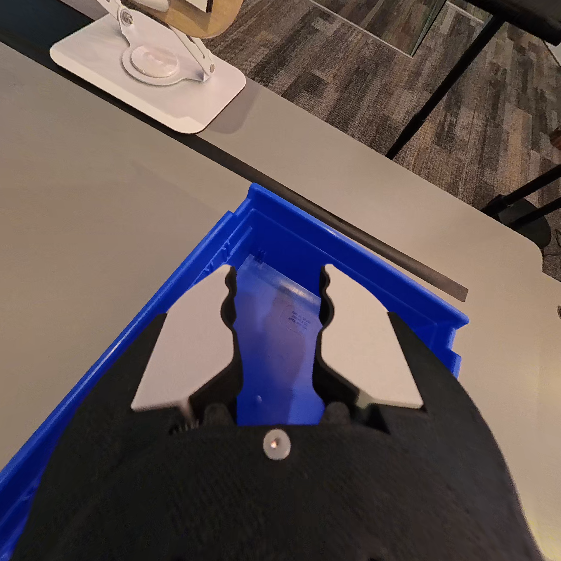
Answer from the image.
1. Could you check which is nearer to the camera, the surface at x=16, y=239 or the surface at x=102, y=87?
The surface at x=16, y=239
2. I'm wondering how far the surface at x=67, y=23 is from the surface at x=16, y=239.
Approx. 348 mm
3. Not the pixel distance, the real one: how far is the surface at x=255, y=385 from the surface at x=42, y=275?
Approx. 237 mm
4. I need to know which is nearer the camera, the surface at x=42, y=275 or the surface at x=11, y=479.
The surface at x=11, y=479
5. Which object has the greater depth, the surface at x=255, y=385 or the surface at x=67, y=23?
The surface at x=67, y=23
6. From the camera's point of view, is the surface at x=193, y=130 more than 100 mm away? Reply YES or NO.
YES
